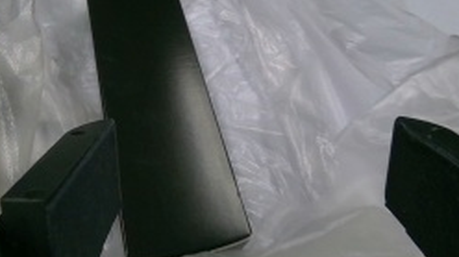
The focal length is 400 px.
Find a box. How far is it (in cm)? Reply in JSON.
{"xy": [161, 93], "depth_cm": 18.2}
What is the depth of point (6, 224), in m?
0.064
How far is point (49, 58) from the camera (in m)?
0.229
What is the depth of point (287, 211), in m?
0.214
